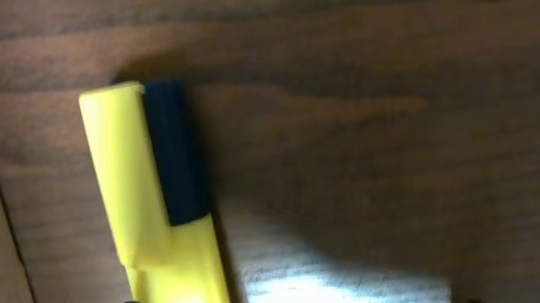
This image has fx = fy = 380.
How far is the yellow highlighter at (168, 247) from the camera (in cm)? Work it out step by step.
True size ≈ 2.3 cm
Edge pixels: (120, 259), (214, 237)
Size in pixels = √((214 − 120)² + (259 − 237)²) = 97 px
Distance from the camera = focal length × true size / size in pixels = 380 × 2.3 / 97 = 9.0 cm
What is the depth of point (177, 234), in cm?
9.1
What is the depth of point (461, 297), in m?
0.10
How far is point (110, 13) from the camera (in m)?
0.10
